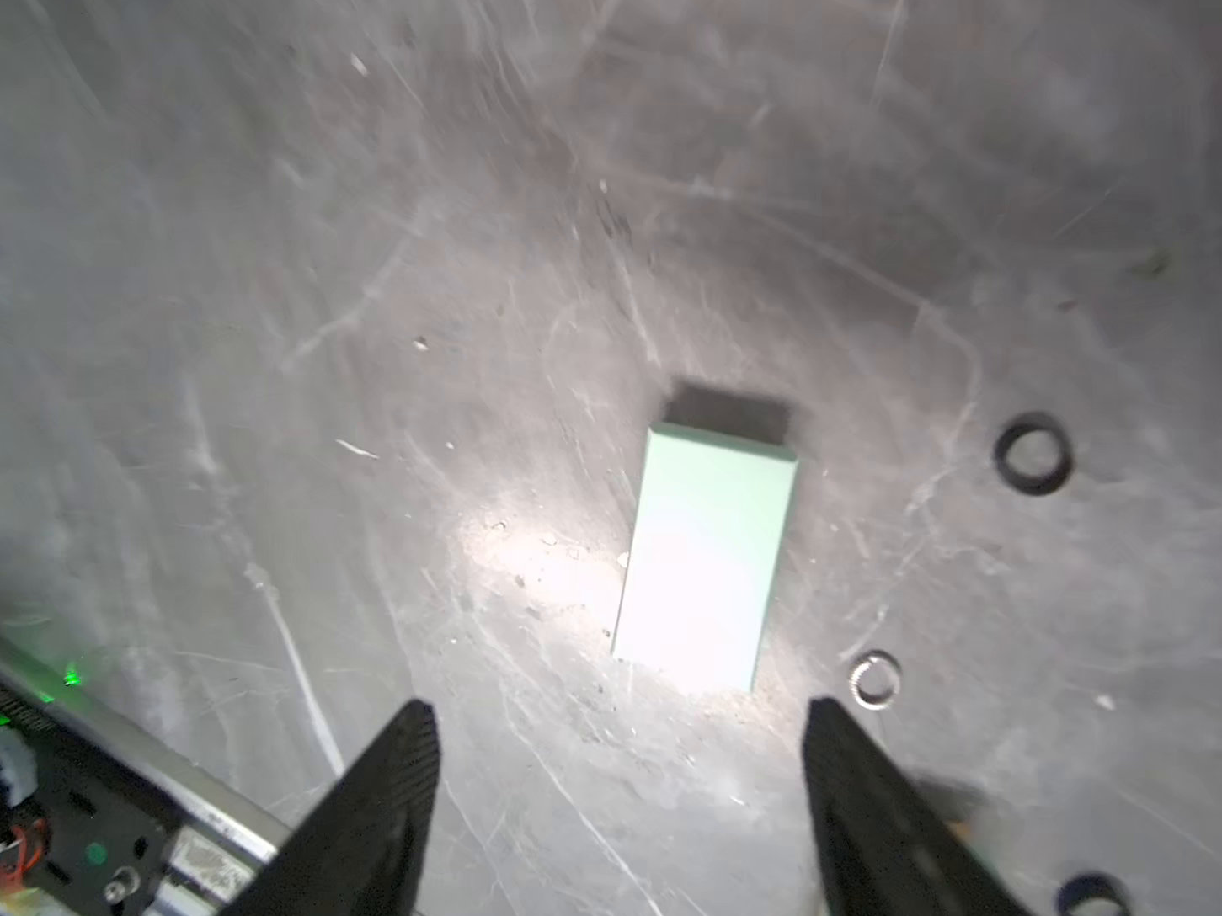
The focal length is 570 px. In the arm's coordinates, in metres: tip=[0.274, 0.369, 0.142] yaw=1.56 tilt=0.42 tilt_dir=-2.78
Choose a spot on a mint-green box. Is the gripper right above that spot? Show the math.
Mint-green box: at (708, 556)
Going straight down, the gripper lands at: (654, 544)
Error right in the picture ~ 0.019 m
Error up in the picture ~ -0.003 m
Picture right, in the arm's axes = (cos(yaw), sin(yaw)) = (cos(1.56), sin(1.56)) = (0.011, 1.000)
Picture up, in the arm's axes = (-sin(yaw), cos(yaw)) = (-1.000, 0.011)
Move = error right * picture right + error up * picture up = 0.019 * (0.011, 1.000) + (-0.003) * (-1.000, 0.011) = (0.003, 0.019) m
New position = tip + move = (0.274, 0.369) + (0.003, 0.019) = (0.277, 0.388) m
Length of the move = sqrt(0.003**2 + 0.019**2) = 0.019 m
Lined up (within 0.02 m)? 0.019 < 0.02, so yes
